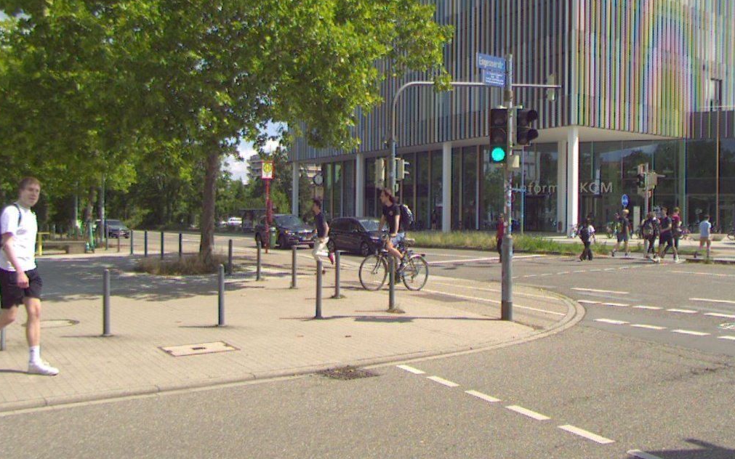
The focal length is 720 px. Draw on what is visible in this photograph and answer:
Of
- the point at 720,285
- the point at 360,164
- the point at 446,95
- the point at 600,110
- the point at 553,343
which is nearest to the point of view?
the point at 553,343

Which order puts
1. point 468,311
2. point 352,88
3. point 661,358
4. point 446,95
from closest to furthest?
point 661,358
point 468,311
point 352,88
point 446,95

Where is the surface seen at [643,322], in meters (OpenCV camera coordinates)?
(3.96, 1.29, 10.37)

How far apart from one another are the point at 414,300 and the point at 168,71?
7259mm

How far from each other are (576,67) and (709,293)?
4215 centimetres

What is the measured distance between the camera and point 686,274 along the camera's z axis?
18.3 meters

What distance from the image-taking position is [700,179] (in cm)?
6104

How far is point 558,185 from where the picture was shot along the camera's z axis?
63.8 m

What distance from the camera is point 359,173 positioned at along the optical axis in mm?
77617

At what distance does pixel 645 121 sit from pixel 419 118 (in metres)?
20.2

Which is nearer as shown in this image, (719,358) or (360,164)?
(719,358)

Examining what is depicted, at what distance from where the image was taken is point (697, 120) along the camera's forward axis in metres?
60.9

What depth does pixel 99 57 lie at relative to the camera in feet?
45.8

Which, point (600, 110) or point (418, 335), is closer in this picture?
point (418, 335)

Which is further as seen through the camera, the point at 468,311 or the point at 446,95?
the point at 446,95

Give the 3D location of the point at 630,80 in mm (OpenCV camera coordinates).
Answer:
(20961, -11434, 57083)

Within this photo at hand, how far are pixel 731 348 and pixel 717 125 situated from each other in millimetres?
58561

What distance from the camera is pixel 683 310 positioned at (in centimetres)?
1173

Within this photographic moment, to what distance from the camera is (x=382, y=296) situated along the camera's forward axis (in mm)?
12371

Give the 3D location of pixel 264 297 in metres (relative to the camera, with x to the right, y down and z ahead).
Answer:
(-1.77, 1.12, 12.25)

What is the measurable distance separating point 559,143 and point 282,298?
55306 millimetres

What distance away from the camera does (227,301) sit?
11.9 meters

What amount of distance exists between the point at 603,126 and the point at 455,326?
52392 millimetres
